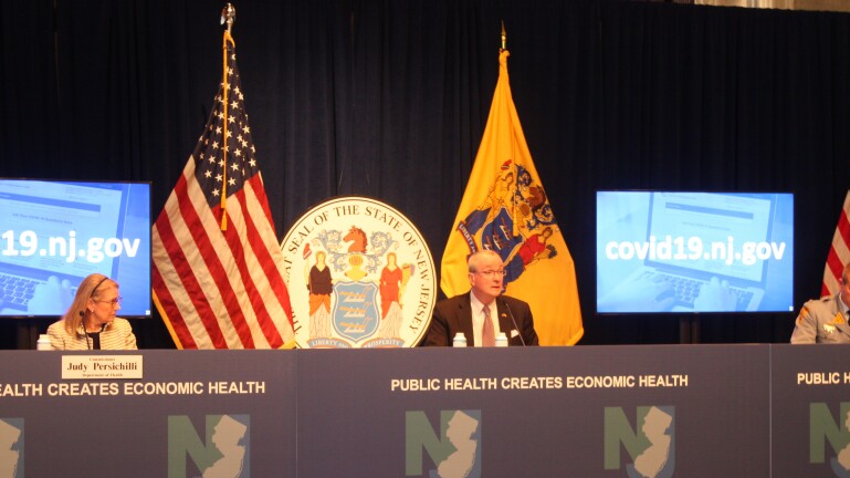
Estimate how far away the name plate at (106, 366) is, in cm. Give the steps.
Opposite edges: (61, 366), (142, 366)
Physical size: about 36.9 cm
Size in the image = 142 - 61 = 81 px
Focal length: about 1300 px
Distance = focal length * physical size / size in the image = 1300 * 36.9 / 81 = 592.2 cm
